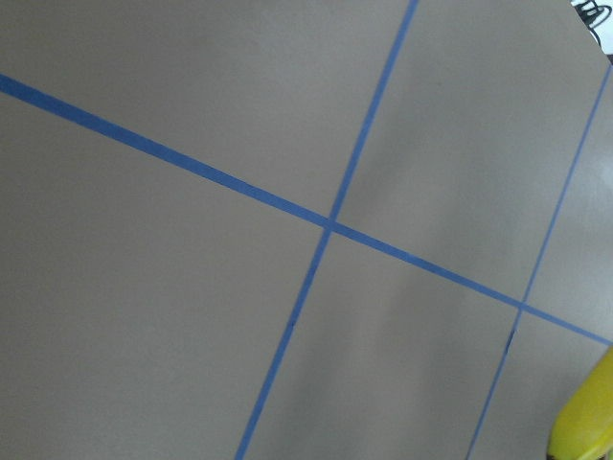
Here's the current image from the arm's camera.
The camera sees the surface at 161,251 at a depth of 13.3 inches.
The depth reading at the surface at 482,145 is 20.8 inches.
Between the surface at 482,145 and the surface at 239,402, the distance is 15.5 inches.
